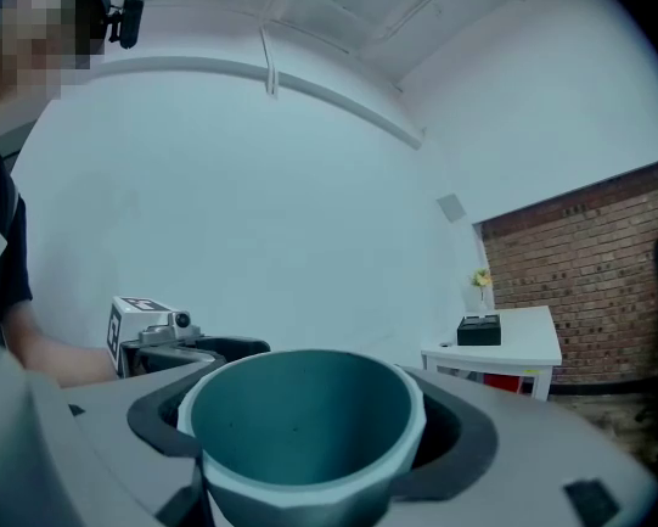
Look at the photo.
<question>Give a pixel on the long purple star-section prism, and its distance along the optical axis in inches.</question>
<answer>I don't see the long purple star-section prism anywhere in the frame.</answer>
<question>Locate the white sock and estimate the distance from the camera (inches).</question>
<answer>There isn't a white sock in this view.</answer>
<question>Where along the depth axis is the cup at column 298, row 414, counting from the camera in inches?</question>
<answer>Estimated at 3.3 inches.</answer>
